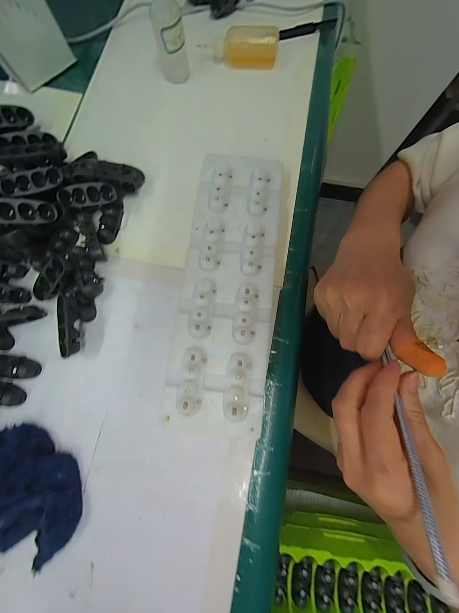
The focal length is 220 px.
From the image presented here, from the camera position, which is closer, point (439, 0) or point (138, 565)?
point (138, 565)

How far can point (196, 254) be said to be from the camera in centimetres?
25.2

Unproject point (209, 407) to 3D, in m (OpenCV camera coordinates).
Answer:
(-0.019, 0.098, 0.219)

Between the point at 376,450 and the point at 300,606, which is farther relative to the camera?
the point at 300,606

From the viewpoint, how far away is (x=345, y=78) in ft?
2.241

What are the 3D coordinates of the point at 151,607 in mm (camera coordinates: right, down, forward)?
(-69, 266, 199)

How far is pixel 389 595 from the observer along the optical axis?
0.299 metres

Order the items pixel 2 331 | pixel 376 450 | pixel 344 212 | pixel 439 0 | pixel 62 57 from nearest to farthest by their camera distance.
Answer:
pixel 376 450 → pixel 2 331 → pixel 62 57 → pixel 439 0 → pixel 344 212

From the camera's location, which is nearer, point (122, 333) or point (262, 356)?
point (262, 356)

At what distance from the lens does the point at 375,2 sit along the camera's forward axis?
61.3 centimetres

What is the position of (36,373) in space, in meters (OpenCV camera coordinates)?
(-0.207, 0.072, 0.241)

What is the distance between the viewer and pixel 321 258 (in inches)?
45.95

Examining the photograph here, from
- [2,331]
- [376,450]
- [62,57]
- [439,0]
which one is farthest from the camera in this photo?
[439,0]

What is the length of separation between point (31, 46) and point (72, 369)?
0.423m

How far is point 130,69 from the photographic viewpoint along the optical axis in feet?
1.096

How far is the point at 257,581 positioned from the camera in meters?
0.208

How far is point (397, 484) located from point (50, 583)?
1.009 feet

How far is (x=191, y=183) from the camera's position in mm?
298

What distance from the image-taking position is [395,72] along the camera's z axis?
30.88 inches

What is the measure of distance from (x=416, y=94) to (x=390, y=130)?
125 mm

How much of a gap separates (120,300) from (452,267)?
330 millimetres

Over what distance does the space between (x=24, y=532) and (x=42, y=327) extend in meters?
0.190

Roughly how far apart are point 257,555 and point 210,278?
267 mm
